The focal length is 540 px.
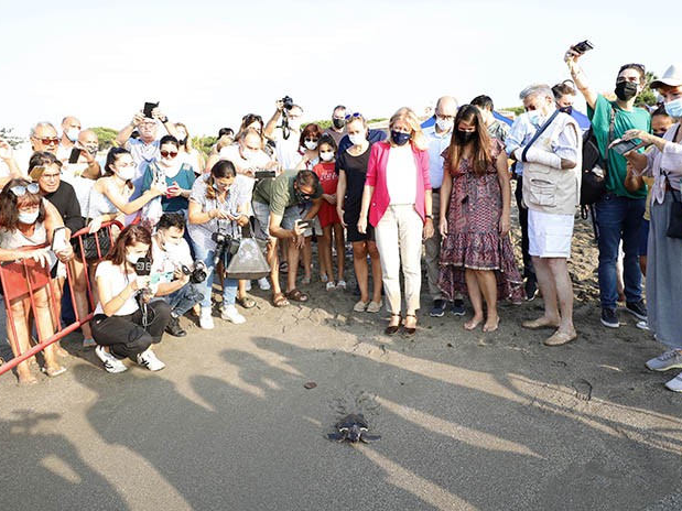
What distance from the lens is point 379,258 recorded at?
16.5 ft

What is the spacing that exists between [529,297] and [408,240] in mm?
1599

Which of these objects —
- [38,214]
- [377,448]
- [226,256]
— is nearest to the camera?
[377,448]

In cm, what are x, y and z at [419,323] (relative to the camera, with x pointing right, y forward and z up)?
(72, 492, -62)

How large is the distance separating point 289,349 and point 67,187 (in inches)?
88.6

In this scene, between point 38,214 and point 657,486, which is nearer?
point 657,486

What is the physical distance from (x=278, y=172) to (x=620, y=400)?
12.8ft

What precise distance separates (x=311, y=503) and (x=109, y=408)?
1764 millimetres

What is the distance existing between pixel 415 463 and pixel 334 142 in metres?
3.60

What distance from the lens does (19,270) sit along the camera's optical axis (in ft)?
13.2

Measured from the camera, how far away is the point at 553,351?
163 inches

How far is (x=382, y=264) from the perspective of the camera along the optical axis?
469cm

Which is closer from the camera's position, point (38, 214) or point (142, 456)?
point (142, 456)

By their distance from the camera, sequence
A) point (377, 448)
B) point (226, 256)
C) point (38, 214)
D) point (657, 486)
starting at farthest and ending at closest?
point (226, 256) → point (38, 214) → point (377, 448) → point (657, 486)

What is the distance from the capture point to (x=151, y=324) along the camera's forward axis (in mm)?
4385

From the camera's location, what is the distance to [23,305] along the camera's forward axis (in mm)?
4138

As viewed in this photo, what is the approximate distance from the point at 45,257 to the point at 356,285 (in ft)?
10.1

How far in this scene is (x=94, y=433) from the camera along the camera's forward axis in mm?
3361

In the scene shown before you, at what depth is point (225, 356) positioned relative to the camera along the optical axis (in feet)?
14.6

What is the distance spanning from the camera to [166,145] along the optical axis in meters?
5.16

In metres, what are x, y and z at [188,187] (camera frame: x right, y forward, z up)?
(-1.49, 5.33, 0.67)

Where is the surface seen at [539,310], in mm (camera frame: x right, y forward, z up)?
(1875, 5035, -515)

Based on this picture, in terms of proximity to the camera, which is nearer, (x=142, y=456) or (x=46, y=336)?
(x=142, y=456)
